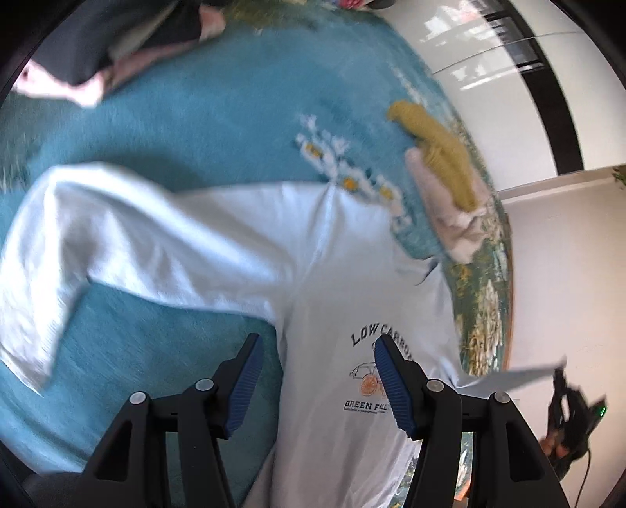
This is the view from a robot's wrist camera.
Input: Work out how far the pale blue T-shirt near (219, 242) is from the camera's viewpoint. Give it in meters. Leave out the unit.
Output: 0.179
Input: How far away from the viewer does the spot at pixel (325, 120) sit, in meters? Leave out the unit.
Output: 0.295
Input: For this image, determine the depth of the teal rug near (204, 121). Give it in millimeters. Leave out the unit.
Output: 189
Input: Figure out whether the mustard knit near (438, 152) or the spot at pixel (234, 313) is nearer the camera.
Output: spot at pixel (234, 313)
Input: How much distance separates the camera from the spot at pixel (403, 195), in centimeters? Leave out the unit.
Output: 37.9
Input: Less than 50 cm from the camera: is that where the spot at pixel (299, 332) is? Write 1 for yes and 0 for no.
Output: 1
